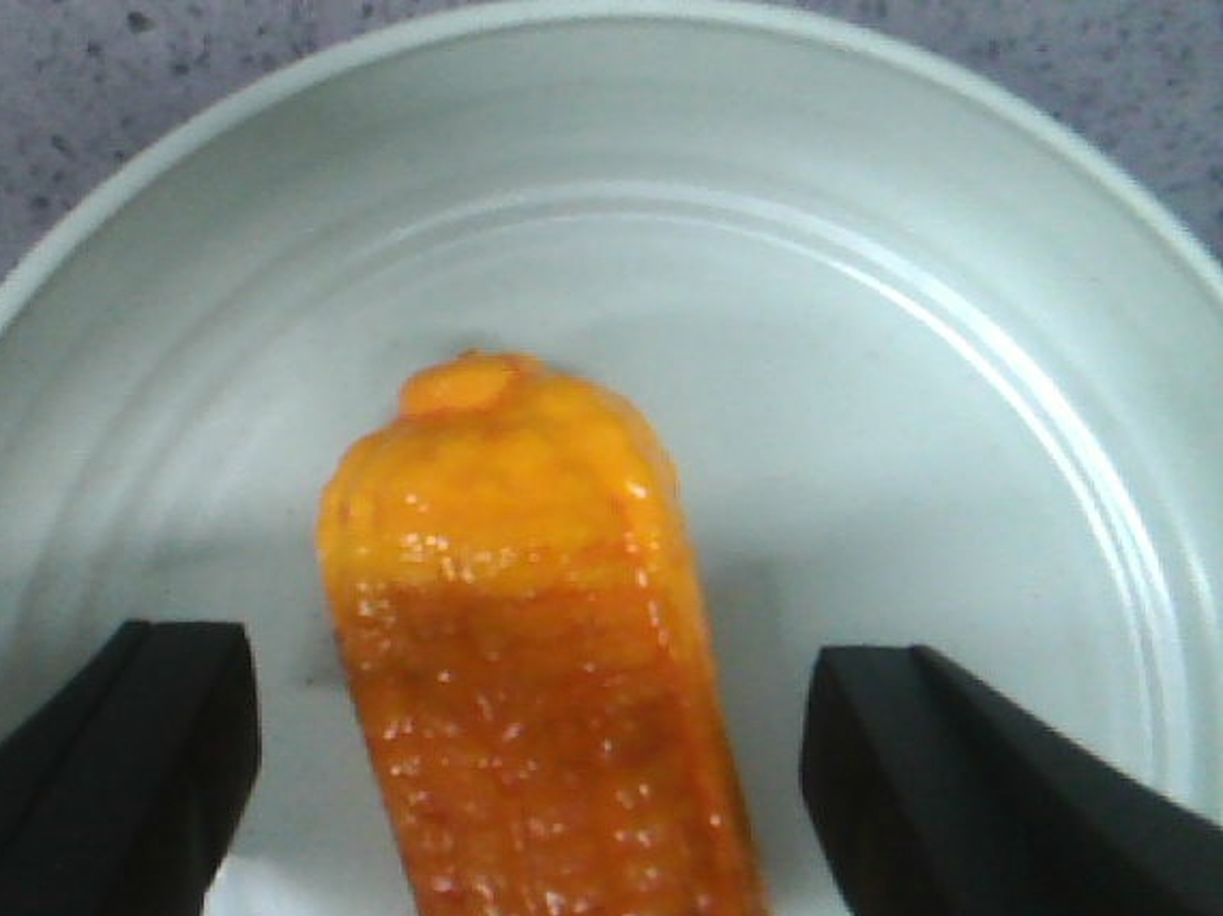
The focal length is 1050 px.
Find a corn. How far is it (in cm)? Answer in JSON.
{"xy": [509, 578], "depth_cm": 11.5}
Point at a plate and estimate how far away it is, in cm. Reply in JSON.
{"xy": [915, 342], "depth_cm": 15.5}
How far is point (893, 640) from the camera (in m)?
0.155
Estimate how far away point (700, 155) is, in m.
0.148
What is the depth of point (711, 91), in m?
0.143
